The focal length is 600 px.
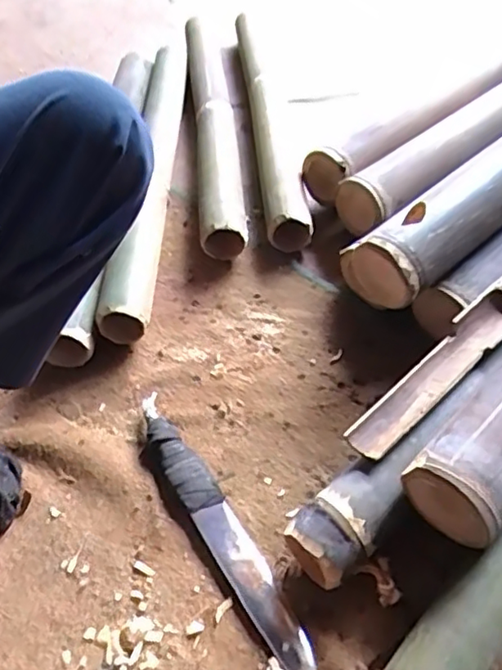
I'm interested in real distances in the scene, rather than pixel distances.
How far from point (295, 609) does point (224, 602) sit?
0.057 m

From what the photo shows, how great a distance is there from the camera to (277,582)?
0.500 m

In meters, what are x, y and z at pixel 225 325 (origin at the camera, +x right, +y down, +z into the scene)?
(-0.029, -0.011, 0.680)

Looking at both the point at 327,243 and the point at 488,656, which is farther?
the point at 327,243

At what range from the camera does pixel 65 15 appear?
1.274 metres

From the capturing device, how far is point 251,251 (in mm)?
745

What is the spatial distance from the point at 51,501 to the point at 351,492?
27.4 centimetres

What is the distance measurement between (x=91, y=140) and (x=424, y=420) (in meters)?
0.345

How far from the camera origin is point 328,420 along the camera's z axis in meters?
0.593

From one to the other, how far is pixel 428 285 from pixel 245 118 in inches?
17.98

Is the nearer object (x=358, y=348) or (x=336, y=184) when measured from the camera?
(x=358, y=348)

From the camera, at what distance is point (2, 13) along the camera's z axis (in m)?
1.287

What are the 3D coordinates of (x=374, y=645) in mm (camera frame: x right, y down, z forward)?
(93, 233, 462)

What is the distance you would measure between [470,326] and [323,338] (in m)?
0.157

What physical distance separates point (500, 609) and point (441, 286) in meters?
0.296

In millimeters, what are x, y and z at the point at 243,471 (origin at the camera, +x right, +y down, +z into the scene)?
(-7, 126, 563)

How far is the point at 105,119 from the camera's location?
1.233ft

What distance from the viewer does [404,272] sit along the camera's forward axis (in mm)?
544

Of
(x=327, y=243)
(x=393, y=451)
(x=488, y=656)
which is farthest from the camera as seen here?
(x=327, y=243)

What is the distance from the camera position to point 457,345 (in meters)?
0.559

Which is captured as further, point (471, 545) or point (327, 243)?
point (327, 243)

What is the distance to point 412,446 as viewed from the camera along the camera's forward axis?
1.664 feet

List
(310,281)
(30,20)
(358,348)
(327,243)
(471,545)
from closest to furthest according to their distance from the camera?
(471,545) < (358,348) < (310,281) < (327,243) < (30,20)
